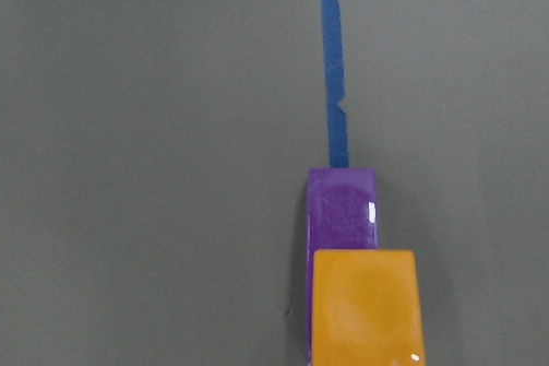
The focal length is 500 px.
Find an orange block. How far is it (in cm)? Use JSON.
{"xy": [368, 357], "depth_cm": 14.3}
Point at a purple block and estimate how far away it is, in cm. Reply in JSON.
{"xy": [341, 192], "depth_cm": 22.4}
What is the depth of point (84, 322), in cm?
24.6
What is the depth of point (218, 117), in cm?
25.8
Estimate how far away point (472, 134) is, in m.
0.254
